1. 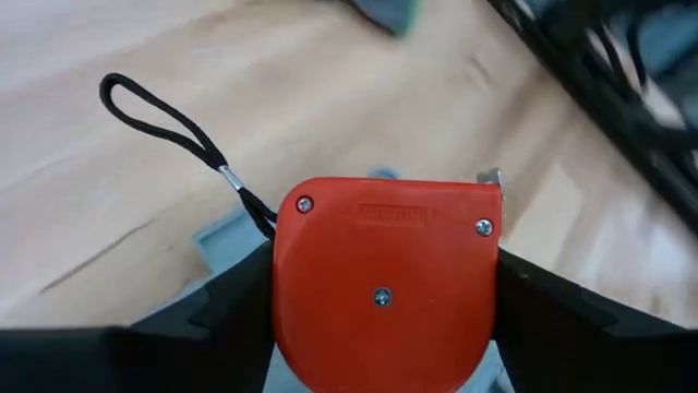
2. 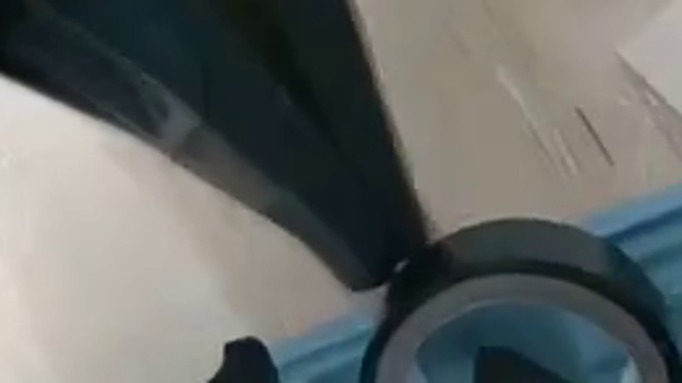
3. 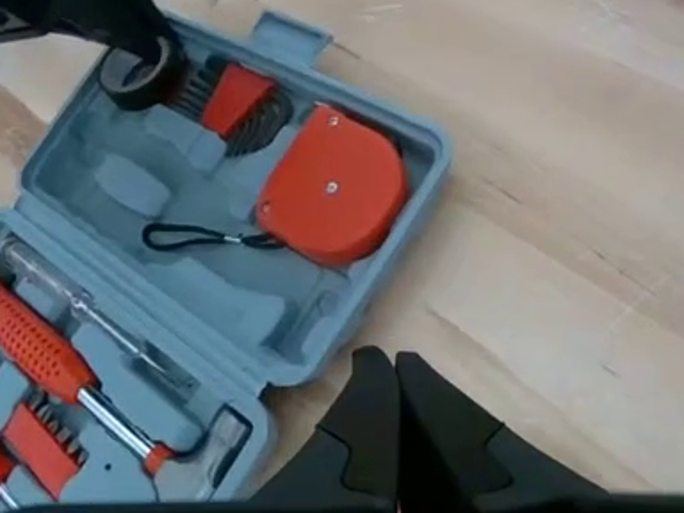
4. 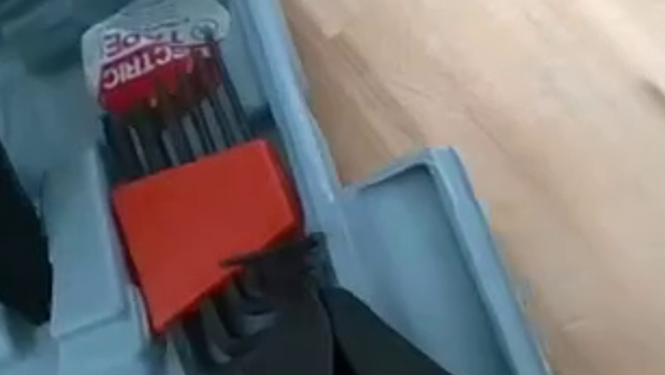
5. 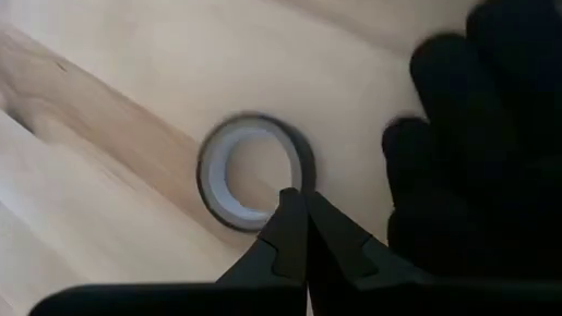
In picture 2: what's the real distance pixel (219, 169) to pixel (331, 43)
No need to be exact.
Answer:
2 centimeters
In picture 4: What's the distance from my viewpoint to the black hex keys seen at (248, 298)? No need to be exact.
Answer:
12 centimeters
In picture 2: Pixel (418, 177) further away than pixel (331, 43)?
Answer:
yes
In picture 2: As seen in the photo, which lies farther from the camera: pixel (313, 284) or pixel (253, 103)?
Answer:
pixel (313, 284)
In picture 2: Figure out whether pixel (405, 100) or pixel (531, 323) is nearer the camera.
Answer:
pixel (531, 323)
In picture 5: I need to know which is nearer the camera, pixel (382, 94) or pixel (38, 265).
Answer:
pixel (382, 94)
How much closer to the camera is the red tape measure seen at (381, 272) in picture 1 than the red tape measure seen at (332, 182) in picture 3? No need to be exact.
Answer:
16 centimeters
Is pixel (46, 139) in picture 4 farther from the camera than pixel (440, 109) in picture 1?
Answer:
no
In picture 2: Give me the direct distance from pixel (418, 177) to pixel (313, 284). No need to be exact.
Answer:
3 centimeters
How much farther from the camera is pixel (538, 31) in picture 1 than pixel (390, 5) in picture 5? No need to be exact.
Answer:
26 centimeters
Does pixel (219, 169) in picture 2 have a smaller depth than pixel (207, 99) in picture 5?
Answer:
yes
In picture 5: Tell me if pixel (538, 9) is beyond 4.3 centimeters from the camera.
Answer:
yes
